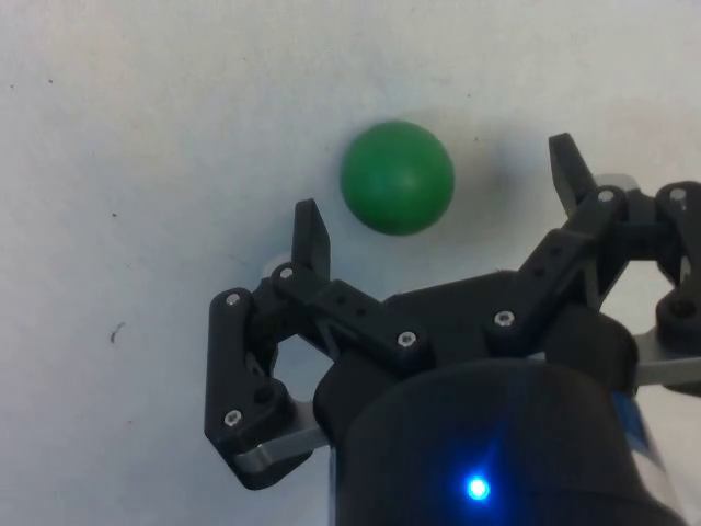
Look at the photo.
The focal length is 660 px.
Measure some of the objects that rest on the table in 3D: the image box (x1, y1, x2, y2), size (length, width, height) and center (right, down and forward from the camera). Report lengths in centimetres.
1. green ball: [341, 121, 455, 236]; [4.1, 3.5, 3.9]; [1.7, -3.7, 25.6] cm

